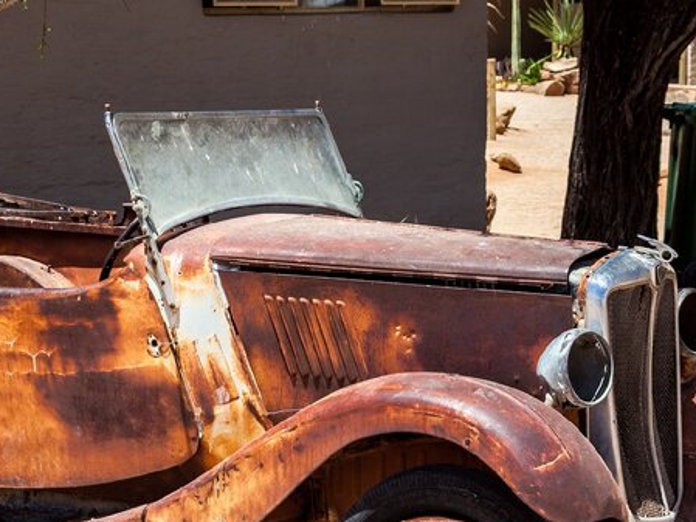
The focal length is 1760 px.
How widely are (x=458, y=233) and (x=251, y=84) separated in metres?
6.28

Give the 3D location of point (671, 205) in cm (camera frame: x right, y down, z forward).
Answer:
(208, -36, 1134)

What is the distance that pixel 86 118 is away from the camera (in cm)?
1068

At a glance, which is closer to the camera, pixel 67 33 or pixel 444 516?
pixel 444 516

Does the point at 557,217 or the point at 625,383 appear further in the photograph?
the point at 557,217

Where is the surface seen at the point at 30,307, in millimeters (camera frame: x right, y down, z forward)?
(-931, 137, 5137)

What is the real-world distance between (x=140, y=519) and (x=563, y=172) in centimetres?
1261

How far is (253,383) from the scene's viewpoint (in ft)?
16.0

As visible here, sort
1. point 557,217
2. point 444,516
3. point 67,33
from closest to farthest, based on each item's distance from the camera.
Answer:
point 444,516 → point 67,33 → point 557,217

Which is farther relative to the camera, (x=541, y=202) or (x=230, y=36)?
(x=541, y=202)

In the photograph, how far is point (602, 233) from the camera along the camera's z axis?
31.2 feet

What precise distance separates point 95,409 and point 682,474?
1715mm

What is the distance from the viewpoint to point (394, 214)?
39.0ft

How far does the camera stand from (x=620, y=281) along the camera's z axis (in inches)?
180

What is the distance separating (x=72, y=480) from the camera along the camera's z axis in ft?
16.8

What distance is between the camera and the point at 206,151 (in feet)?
17.7

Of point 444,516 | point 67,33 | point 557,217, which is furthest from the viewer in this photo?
point 557,217

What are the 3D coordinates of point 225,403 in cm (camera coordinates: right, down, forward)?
(-34, 40, 489)

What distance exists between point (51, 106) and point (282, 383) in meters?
6.11

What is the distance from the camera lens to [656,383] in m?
4.96

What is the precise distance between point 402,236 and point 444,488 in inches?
36.9

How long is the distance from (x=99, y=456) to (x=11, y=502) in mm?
474

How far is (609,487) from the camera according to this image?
4200mm
